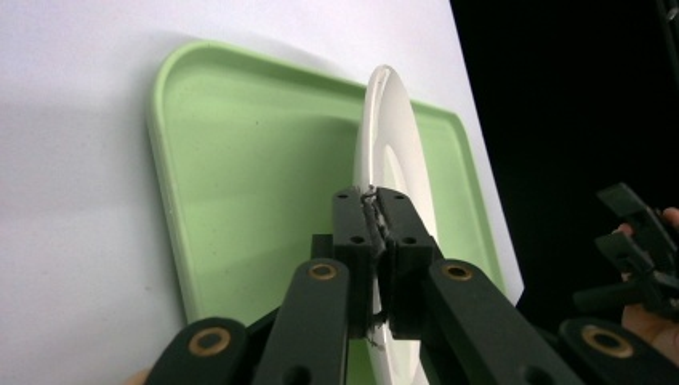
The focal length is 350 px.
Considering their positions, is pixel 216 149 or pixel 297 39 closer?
pixel 216 149

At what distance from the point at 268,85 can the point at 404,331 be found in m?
0.137

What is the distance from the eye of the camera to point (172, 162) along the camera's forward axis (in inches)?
4.57

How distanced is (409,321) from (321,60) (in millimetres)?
185

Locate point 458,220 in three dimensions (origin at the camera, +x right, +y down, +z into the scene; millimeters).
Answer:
(131, 31, 384)

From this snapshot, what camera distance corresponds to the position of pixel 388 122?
0.773ft

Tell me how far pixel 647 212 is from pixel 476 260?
16.6 centimetres

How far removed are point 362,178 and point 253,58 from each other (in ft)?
0.248

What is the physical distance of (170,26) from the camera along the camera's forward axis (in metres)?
0.140

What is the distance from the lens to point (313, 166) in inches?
7.73

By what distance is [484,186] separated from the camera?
0.520 m

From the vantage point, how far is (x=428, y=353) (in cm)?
7.4

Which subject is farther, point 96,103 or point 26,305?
point 96,103

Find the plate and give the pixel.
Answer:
(393,145)

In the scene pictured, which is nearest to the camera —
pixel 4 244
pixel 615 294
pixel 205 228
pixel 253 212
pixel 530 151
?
pixel 4 244

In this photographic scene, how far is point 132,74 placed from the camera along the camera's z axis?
0.124 metres

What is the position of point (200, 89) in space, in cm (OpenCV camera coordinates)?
(-5.7, -4.3, 14.3)

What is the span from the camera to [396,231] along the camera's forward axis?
0.285 feet
